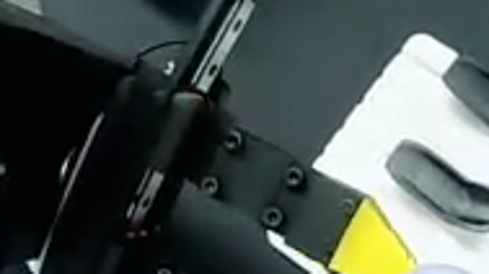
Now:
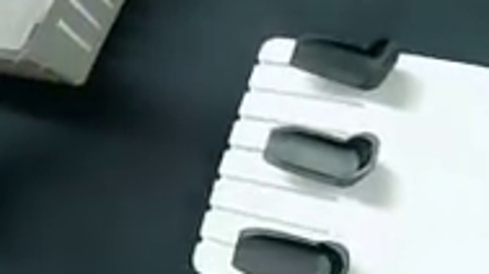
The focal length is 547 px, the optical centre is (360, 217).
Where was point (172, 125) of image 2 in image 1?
[286, 75]
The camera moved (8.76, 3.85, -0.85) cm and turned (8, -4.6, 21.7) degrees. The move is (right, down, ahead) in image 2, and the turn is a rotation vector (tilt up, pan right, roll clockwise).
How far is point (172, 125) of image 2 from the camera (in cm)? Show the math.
Same point in image 1: (286, 75)
Lens distortion: too large to triangulate
Estimated depth ≈ 35.6 cm
